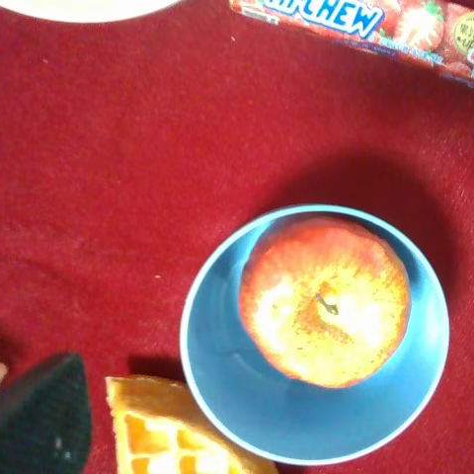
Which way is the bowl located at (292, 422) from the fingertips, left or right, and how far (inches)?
left 0.5in

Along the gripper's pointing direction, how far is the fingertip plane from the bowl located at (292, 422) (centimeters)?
approximately 12.4cm

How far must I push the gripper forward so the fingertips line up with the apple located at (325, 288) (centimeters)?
approximately 10.6cm

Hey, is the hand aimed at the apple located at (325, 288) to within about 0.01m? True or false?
false

